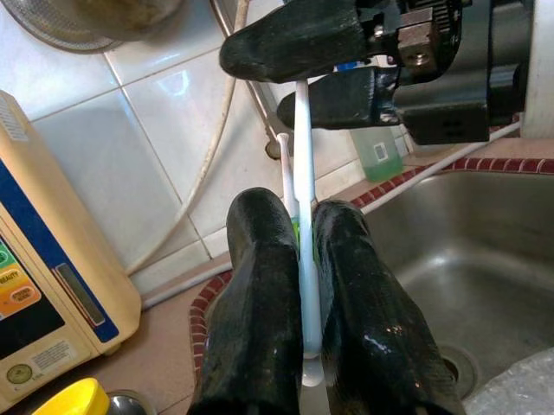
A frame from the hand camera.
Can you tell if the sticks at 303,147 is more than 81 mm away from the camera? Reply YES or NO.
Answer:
YES.
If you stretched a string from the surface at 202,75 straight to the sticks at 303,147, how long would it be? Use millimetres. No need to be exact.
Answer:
roughly 422 mm
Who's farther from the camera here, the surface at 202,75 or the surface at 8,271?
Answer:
The surface at 202,75, I'd say.
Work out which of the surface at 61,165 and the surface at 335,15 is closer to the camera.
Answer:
The surface at 335,15.
